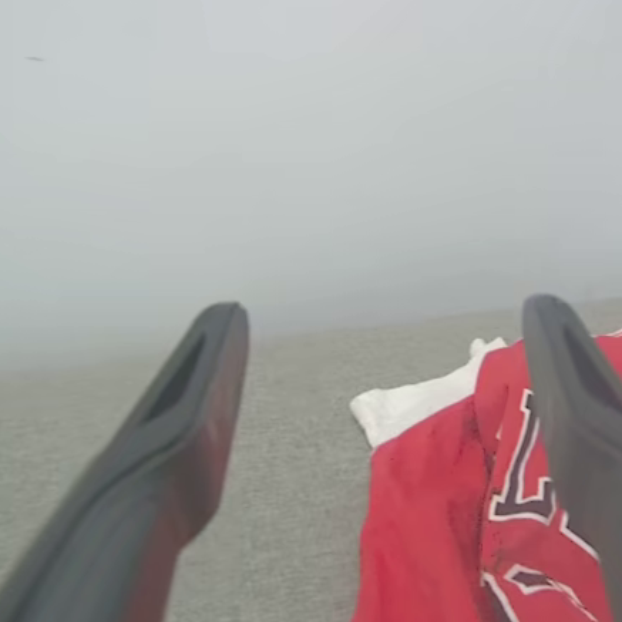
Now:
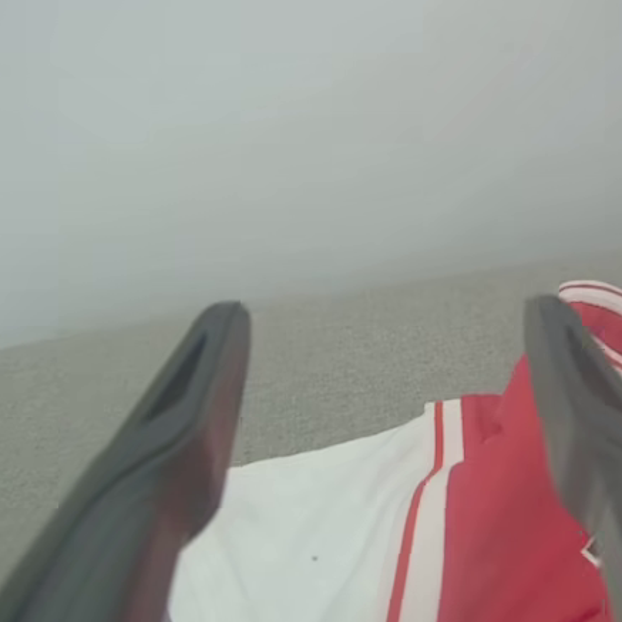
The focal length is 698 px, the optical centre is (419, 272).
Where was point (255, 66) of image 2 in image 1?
[0, 121]
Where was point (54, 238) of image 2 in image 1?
out of view
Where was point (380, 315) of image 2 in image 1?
[104, 393]
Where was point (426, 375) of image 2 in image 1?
hidden
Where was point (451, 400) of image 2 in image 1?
hidden
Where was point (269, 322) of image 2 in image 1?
out of view
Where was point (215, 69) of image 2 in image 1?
out of view
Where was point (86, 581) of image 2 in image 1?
on the gripper
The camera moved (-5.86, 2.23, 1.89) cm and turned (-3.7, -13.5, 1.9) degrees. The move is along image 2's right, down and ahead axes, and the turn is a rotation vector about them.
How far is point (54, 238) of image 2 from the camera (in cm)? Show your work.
In image 1: out of view, so can't triangulate
Depth by eye: about 58.1 cm
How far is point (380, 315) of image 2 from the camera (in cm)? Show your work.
In image 1: (104, 393)
Lens distortion: small
With the camera's turn undone = (104, 393) rotated by (3.7, 13.5, -1.9) degrees = (291, 347)
Parallax in x = 291 - 380 = -89 px
Pixels from centre = 291 - 419 = -128 px
Depth = (focal length * move right - pixels from centre * move ahead) / parallax = (698 * (-5.86) - (-128) * 1.89) / (-89) = (-4090.28 - (-241.92)) / (-89) = -3848.36 / (-89) = 43.2 cm
